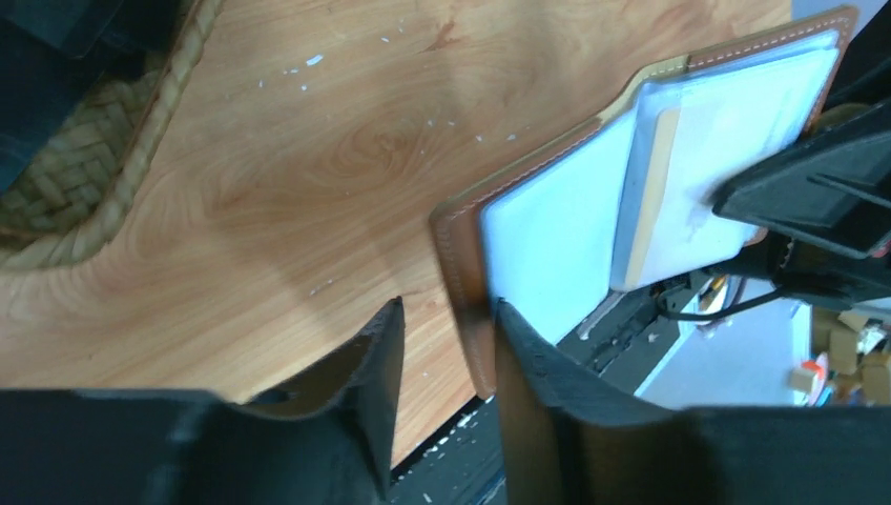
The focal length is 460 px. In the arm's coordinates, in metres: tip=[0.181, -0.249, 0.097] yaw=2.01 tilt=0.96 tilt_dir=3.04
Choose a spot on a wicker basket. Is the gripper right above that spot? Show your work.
Wicker basket: pixel (66, 202)
Where the gripper would land: (449, 310)
Error right in the image ≈ -0.100 m
Error up in the image ≈ 0.034 m
Image right, in the arm's axes = (cos(yaw), sin(yaw)) = (cos(2.01), sin(2.01)) = (-0.425, 0.905)
Image up, in the arm's axes = (-sin(yaw), cos(yaw)) = (-0.905, -0.425)
Move = error right × image right + error up × image up = -0.100 × (-0.425, 0.905) + 0.034 × (-0.905, -0.425) = (0.012, -0.105) m
Target = tip + move = (0.181, -0.249) + (0.012, -0.105) = (0.193, -0.354) m
Length of the move = √(0.012² + (-0.105)²) = 0.106 m
Lined up (within 0.02 m)? 0.106 ≥ 0.02, so no
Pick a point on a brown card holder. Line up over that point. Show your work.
Brown card holder: pixel (456, 213)
Where the gripper would land: (449, 310)
Error right in the image ≈ -0.014 m
Error up in the image ≈ 0.032 m
Image right, in the arm's axes = (cos(yaw), sin(yaw)) = (cos(2.01), sin(2.01)) = (-0.425, 0.905)
Image up, in the arm's axes = (-sin(yaw), cos(yaw)) = (-0.905, -0.425)
Move = error right × image right + error up × image up = -0.014 × (-0.425, 0.905) + 0.032 × (-0.905, -0.425) = (-0.023, -0.026) m
Target = tip + move = (0.181, -0.249) + (-0.023, -0.026) = (0.158, -0.275) m
Length of the move = √((-0.023)² + (-0.026)²) = 0.035 m
Already lined up (within 0.02 m)? 0.035 ≥ 0.02, so no
